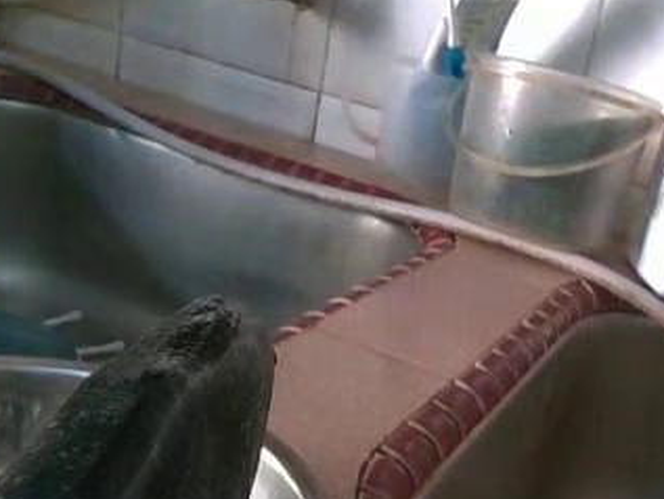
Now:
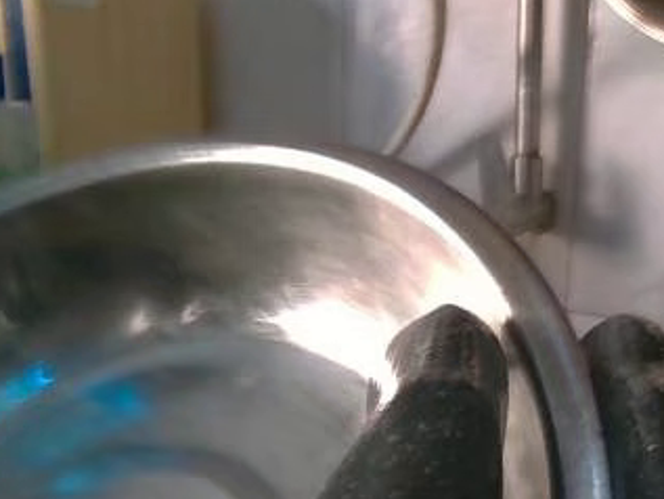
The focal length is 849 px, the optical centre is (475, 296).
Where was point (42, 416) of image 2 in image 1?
out of view
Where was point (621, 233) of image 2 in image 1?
[375, 18]
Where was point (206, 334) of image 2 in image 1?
out of view
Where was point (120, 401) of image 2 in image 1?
out of view
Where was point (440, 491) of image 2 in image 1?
on the gripper
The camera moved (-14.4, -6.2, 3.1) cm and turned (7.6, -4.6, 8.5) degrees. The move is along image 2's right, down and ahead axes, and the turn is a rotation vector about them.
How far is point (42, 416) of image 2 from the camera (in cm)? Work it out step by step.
Match in image 1: out of view, so can't triangulate
Estimated depth ≈ 16.5 cm
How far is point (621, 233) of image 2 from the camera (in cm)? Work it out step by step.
Match in image 1: (375, 18)
Lens distortion: small
With the camera's turn undone = (375, 18) rotated by (-7.6, 4.6, -8.5) degrees = (415, 151)
Parallax in x = 415 - 621 = -206 px
Pixels from centre = 415 - 475 = -60 px
Depth = (focal length · move right - pixels from centre · move ahead) / parallax = (849 · (-14.4) - (-60) · 3.1) / (-206) = (-12225.6 - (-186)) / (-206) = -12039.6 / (-206) = 58.4 cm
